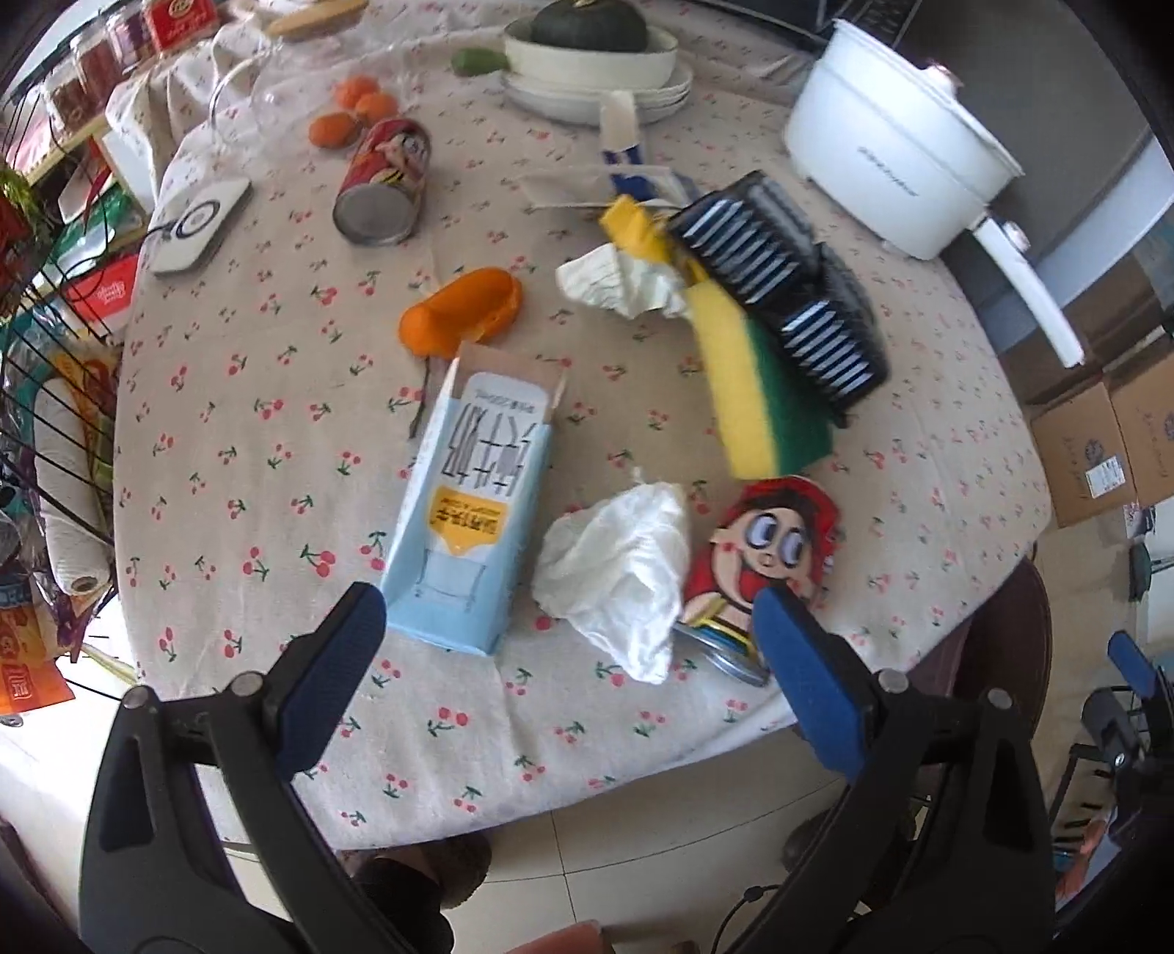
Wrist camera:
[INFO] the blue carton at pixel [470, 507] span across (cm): 4.8
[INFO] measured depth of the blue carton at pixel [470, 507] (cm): 16.0
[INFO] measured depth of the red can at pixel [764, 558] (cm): 16.0
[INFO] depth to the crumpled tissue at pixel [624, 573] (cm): 17.6
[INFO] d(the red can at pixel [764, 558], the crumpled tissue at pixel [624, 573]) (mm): 56
